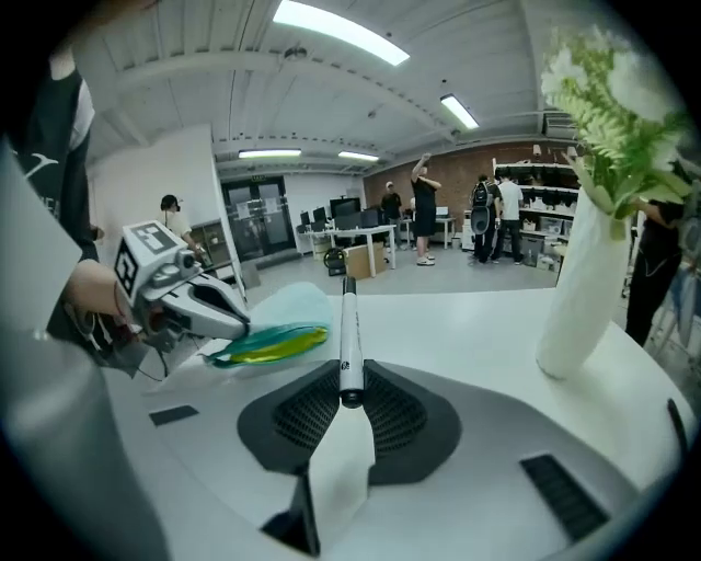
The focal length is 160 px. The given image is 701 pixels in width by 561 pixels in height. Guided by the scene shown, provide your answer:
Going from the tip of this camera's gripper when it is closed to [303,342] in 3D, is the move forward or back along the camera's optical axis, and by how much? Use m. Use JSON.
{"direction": "forward", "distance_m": 0.073}

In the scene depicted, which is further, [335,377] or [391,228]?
[391,228]

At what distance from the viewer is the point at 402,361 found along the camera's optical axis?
19.9 cm

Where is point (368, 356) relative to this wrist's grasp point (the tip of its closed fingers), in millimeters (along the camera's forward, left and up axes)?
(111, -31, -52)

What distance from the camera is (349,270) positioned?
98.27 inches

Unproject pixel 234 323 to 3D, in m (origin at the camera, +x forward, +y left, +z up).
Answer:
(0.161, 0.131, -0.048)

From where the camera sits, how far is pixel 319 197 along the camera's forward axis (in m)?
5.288

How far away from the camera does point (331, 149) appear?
3.431 m

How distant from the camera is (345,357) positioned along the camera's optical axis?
109mm

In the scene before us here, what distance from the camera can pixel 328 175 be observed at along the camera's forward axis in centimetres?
521.0

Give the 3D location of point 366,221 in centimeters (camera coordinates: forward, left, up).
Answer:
(251.6, -23.3, 92.1)

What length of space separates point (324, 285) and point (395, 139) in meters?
4.041

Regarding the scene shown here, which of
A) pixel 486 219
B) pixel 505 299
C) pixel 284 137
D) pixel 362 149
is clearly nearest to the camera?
pixel 505 299

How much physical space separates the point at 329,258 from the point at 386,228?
3.680 ft

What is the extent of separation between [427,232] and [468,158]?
265.2cm

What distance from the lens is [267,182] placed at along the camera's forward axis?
4.344 m

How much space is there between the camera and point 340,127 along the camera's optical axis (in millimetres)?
2704

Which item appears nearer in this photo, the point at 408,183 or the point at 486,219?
the point at 486,219

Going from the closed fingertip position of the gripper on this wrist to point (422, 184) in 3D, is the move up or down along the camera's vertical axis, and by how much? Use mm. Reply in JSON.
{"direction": "up", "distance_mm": 1648}

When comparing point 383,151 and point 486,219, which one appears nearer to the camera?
point 486,219

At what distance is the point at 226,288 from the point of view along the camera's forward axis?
0.201 m

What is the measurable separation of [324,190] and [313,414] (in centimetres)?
619.1

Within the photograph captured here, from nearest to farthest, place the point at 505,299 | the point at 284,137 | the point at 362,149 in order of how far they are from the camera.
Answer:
the point at 505,299 → the point at 284,137 → the point at 362,149

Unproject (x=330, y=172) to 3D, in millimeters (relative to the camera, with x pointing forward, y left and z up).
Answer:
(4966, 711, 3614)

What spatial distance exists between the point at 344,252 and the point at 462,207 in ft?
11.279

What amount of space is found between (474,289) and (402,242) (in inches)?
129.16

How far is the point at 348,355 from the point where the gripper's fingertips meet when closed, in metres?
0.006
